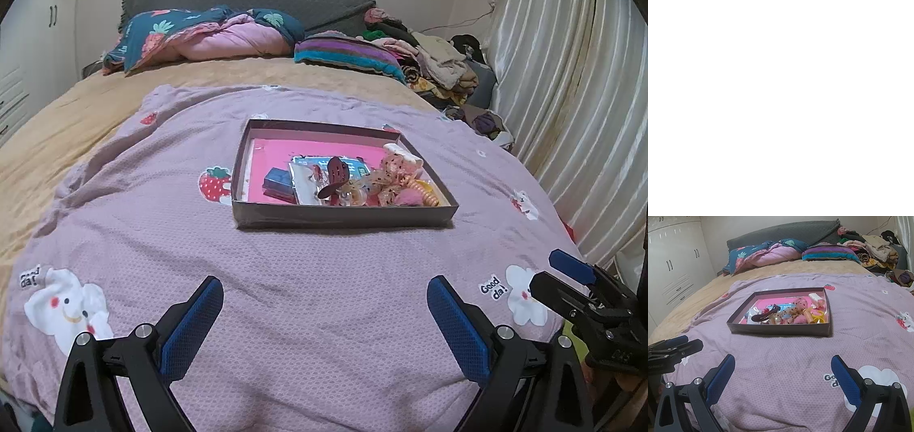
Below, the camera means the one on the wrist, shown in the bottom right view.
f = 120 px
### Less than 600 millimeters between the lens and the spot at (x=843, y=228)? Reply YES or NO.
NO

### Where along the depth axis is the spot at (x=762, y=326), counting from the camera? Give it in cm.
31.5

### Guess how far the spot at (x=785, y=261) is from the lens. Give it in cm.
130.7

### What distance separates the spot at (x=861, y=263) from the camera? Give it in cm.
116.0

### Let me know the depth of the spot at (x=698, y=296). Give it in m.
1.020

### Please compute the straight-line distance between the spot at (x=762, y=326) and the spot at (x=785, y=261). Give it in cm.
125.1

